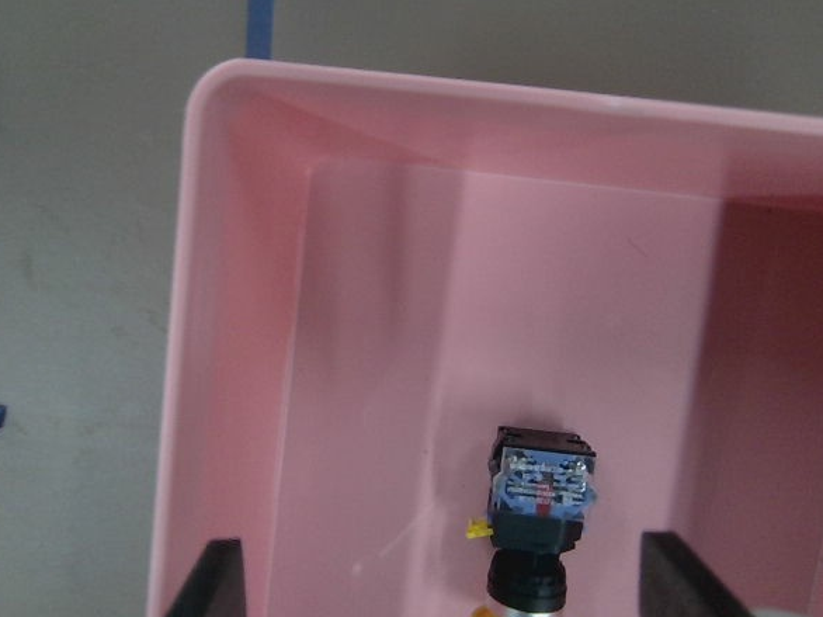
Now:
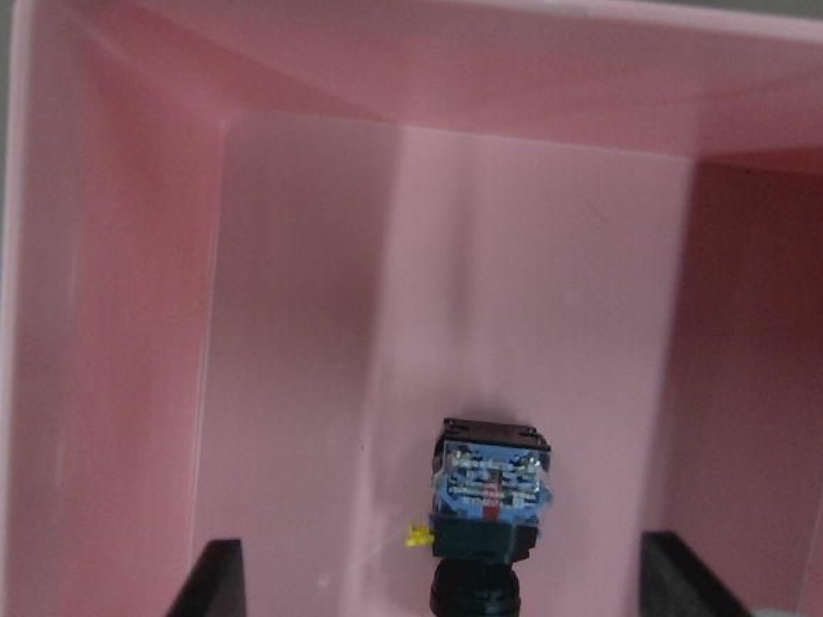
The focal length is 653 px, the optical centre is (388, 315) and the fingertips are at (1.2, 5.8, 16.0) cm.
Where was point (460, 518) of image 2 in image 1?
[516, 514]
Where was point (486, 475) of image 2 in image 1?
[539, 477]
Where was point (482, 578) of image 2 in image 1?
[534, 566]
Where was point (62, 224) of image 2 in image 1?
[208, 268]
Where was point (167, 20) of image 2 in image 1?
[293, 107]
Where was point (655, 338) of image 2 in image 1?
[686, 357]
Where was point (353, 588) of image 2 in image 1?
[415, 575]
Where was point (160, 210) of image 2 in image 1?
[264, 246]
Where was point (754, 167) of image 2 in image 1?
[776, 207]
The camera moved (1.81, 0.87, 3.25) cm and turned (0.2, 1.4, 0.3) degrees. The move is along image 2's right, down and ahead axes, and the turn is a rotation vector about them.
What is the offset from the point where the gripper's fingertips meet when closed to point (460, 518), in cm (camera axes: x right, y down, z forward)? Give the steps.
In image 1: (516, 514)
Lens distortion: small
Without the rotation = (516, 514) rotated by (-0.2, -1.4, -0.3) degrees = (501, 515)
Disparity in x = 501 − 460 = 41 px
Pixels from centre = 501 − 388 = 113 px
Depth = (focal length × move right − pixels from centre × move ahead) / disparity = (653 × 1.81 − 113 × 3.25) / 41 = (1181.93 − 367.25) / 41 = 814.68 / 41 = 19.9 cm
Right of the camera = (x − centre x) × depth / focal length = (460 − 388) × 19.9 / 653 = 2.2 cm
Down from the camera = (y − centre y) × depth / focal length = (518 − 315) × 19.9 / 653 = 6.2 cm
From the fingertips = (right, down, depth) − fingertips = (2.2, 6.2, 19.9) − (1.2, 5.8, 16.0) = (1.0, 0.4, 3.9) cm
Is that point where the fingertips would close? no
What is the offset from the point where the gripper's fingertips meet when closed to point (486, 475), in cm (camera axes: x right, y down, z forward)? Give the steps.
In image 1: (539, 477)
Lens distortion: small
Without the rotation = (539, 477) rotated by (-0.2, -1.4, -0.3) degrees = (523, 478)
Disparity in x = 523 − 486 = 37 px
Pixels from centre = 523 − 388 = 135 px
Depth = (focal length × move right − pixels from centre × move ahead) / disparity = (653 × 1.81 − 135 × 3.25) / 37 = (1181.93 − 438.75) / 37 = 743.18 / 37 = 20.1 cm
Right of the camera = (x − centre x) × depth / focal length = (486 − 388) × 20.1 / 653 = 3.0 cm
Down from the camera = (y − centre y) × depth / focal length = (475 − 315) × 20.1 / 653 = 4.9 cm
From the fingertips = (right, down, depth) − fingertips = (3.0, 4.9, 20.1) − (1.2, 5.8, 16.0) = (1.8, -0.9, 4.1) cm
Is that point where the fingertips would close? no
